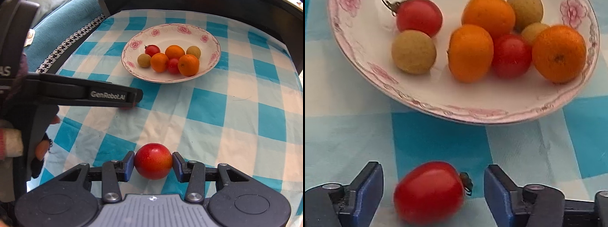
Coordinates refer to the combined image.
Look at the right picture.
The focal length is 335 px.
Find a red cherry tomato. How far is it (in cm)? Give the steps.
Pixel: (429, 193)
Edge pixels: (418, 165), (444, 219)
Span in the image = sqrt((444 - 418)^2 + (219 - 165)^2) = 60 px
Physical span ≈ 2.9 cm
Depth = focal length * physical span / span in the image = 335 * 2.9 / 60 = 16.2 cm
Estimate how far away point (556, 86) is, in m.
0.192
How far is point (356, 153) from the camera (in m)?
0.180
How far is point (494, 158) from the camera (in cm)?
19.0
